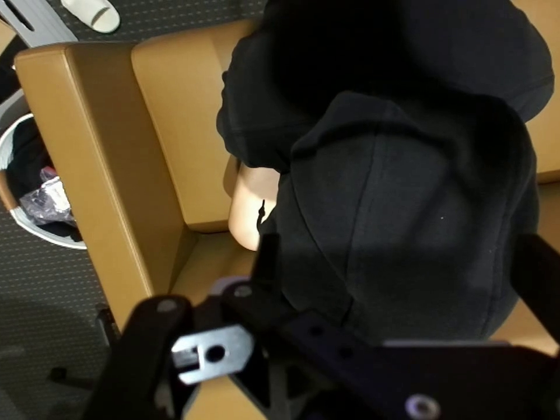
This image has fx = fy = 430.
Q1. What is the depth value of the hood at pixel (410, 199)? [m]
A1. 0.265 meters

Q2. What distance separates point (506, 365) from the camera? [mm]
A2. 87 millimeters

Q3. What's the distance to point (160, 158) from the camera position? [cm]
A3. 108.0 centimeters

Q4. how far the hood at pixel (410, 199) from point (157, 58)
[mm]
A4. 875 millimeters

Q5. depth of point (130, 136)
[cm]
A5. 94.8 centimeters

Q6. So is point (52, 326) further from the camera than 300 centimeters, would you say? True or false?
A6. false

